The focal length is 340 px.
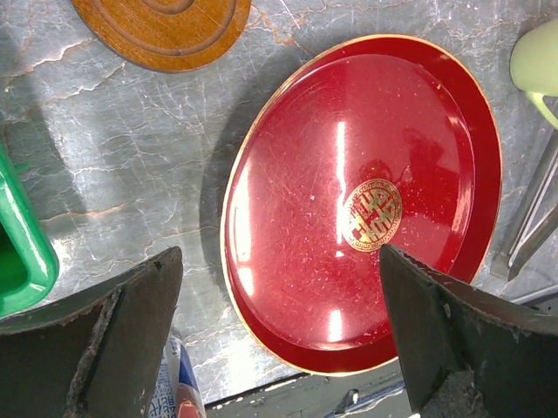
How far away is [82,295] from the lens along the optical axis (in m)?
0.09

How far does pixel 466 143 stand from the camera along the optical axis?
1.150ft

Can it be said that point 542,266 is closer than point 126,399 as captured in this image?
No

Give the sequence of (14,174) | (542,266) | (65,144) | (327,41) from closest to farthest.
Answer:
1. (14,174)
2. (65,144)
3. (327,41)
4. (542,266)

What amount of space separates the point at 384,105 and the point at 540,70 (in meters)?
0.17

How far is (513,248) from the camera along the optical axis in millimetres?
418

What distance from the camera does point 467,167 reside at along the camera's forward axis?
361 mm

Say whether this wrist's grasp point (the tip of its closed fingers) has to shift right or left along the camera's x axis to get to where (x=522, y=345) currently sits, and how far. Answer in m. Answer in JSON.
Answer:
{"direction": "right", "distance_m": 0.044}

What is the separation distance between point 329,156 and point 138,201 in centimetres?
15.2

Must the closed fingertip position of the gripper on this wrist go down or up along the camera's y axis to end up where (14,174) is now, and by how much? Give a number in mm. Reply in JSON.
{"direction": "up", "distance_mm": 36}

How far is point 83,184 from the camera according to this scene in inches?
8.55

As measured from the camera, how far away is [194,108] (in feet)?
0.77

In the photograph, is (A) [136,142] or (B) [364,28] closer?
(A) [136,142]

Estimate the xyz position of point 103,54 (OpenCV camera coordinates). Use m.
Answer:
(-0.110, -0.095, 0.206)

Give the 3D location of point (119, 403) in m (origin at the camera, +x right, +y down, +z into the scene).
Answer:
(-0.046, 0.054, 0.093)

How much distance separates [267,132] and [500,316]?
0.21 m

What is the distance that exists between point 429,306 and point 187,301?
0.21 metres

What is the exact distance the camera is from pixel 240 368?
0.30 meters

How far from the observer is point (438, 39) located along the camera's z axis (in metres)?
0.31

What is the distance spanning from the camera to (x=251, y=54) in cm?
24.3

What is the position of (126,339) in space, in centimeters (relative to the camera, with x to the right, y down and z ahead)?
(-4.6, 3.8, 9.8)

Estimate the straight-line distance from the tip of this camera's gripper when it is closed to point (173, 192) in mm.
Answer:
125

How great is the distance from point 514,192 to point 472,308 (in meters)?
0.41

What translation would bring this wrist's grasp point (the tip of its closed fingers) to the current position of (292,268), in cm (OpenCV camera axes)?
(0.9, 3.1, 14.6)

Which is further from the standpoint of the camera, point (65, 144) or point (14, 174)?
point (65, 144)

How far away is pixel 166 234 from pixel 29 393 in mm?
188

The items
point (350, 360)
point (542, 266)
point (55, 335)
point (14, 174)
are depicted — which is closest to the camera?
point (55, 335)
